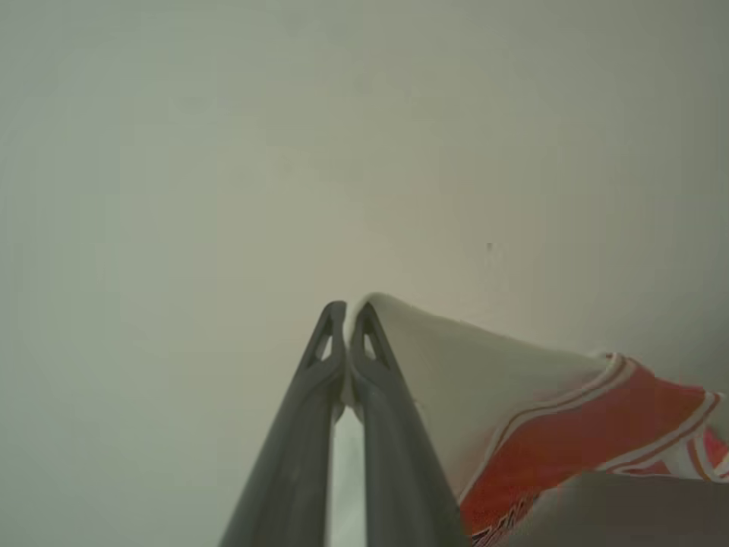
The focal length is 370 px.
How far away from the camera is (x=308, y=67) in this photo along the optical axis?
0.392 m

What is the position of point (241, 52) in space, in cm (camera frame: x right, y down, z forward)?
(-12.5, -22.4, 39.3)

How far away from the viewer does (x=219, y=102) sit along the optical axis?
0.395 meters

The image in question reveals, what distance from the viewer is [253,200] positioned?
15.86 inches

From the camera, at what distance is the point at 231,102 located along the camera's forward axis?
0.395m

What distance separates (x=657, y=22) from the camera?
34.5cm

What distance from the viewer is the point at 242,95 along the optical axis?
1.296 feet

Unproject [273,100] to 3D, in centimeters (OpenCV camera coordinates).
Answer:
(-9.3, -17.6, 39.5)

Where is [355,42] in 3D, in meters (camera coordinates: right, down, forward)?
(-0.009, -0.229, 0.388)

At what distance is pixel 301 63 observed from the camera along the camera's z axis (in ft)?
1.286

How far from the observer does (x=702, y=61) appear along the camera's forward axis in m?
0.342

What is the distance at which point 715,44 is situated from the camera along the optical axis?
0.336 meters
